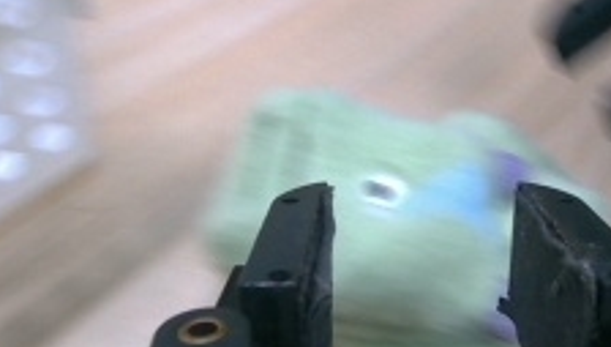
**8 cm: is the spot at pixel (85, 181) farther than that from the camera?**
yes

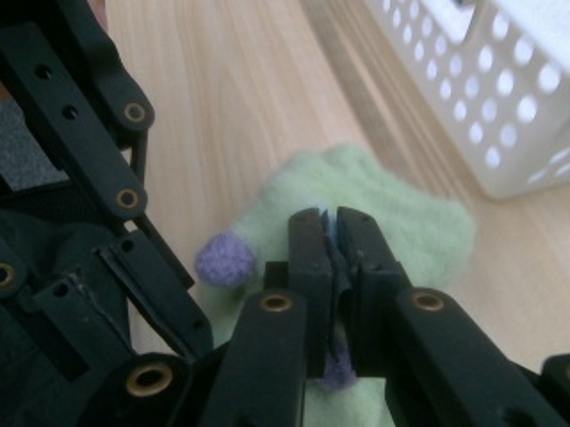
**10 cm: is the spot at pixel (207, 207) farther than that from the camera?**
yes

